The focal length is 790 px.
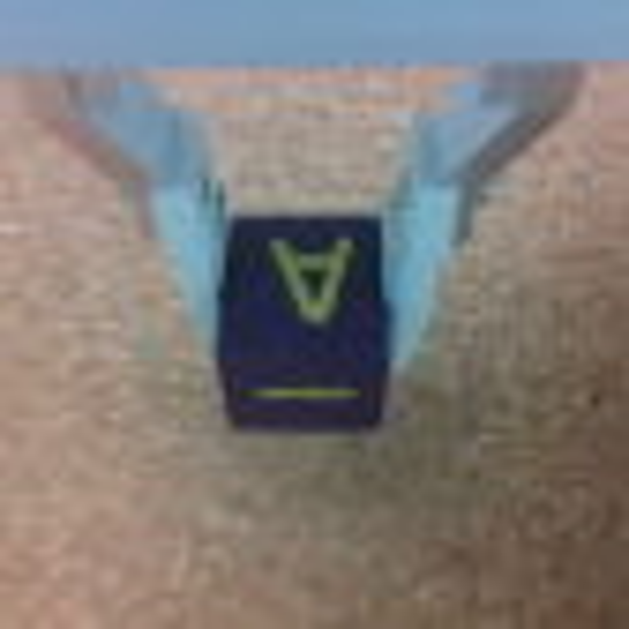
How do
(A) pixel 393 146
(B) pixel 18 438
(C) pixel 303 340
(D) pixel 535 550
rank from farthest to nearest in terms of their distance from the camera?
(A) pixel 393 146, (B) pixel 18 438, (D) pixel 535 550, (C) pixel 303 340

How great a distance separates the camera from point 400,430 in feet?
0.715

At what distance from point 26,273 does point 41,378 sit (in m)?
0.041

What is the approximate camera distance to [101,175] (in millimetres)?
279

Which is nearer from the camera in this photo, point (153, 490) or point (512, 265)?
point (153, 490)

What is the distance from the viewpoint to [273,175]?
0.268 meters

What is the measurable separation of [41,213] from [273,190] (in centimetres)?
8.1

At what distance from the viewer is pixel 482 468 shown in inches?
8.28

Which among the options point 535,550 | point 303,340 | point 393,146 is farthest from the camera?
point 393,146

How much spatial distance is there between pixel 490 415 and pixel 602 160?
0.097m

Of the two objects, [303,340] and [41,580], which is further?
[41,580]

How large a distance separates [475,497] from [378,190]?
106 millimetres

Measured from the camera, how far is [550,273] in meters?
0.237

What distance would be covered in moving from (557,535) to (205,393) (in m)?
0.104

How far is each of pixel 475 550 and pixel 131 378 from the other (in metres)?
0.111

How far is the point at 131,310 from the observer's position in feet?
0.816

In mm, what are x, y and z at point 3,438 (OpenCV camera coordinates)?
(-93, 36, 232)

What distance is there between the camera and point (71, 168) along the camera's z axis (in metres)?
0.282

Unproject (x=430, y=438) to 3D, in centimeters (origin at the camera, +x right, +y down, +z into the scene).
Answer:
(3.0, 3.4, 21.6)

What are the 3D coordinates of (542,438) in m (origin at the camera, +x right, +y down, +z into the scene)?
(0.059, 0.033, 0.212)

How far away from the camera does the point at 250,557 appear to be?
206 mm

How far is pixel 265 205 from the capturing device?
0.262 m

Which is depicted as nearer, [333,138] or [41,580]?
[41,580]
